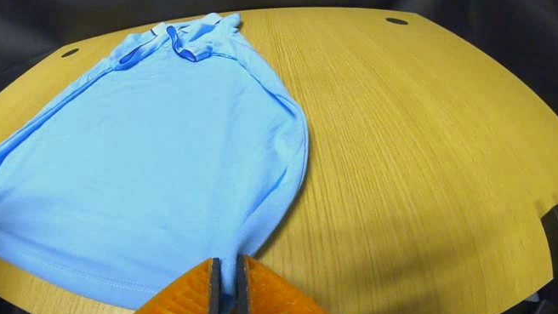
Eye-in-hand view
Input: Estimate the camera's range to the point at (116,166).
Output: 21.3 centimeters
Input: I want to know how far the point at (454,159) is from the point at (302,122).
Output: 14.8 centimeters
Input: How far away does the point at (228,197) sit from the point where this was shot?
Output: 19.0 centimeters
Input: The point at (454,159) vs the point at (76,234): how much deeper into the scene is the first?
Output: 5.3 centimeters
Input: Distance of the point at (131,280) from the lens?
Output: 13.9 centimeters
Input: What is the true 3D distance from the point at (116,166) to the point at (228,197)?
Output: 11.4 centimeters
